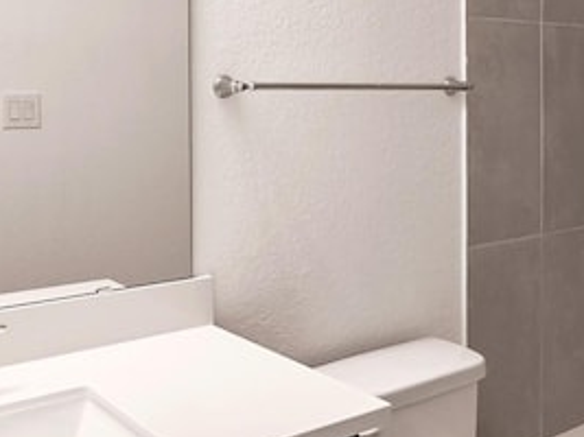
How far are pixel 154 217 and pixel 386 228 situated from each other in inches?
21.7

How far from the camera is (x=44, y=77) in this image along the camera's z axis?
1.49m

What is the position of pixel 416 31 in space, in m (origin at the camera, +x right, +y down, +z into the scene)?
(0.28, -0.42, 1.94)

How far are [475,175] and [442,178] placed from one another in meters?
0.09

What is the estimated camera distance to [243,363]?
56.9 inches

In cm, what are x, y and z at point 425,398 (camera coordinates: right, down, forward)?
(26, 35, 172)

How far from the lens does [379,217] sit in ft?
6.31

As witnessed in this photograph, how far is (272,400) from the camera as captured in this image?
126 centimetres

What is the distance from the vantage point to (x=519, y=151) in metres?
2.14

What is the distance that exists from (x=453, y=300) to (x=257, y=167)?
649 mm

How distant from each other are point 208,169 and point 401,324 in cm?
61

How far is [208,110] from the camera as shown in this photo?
65.5 inches

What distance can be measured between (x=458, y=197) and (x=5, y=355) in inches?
41.9

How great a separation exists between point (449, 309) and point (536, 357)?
339 mm

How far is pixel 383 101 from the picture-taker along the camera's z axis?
6.23 ft

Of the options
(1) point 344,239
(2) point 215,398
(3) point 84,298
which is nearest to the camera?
(2) point 215,398

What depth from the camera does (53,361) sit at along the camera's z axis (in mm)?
1510

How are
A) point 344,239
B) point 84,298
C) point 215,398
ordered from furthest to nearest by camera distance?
point 344,239
point 84,298
point 215,398

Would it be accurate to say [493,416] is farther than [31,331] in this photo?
Yes

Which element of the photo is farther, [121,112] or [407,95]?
[407,95]

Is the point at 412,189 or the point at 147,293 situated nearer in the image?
the point at 147,293

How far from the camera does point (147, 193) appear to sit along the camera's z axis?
5.29ft

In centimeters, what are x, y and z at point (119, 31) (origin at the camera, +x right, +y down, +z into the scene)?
(-30, -33, 155)
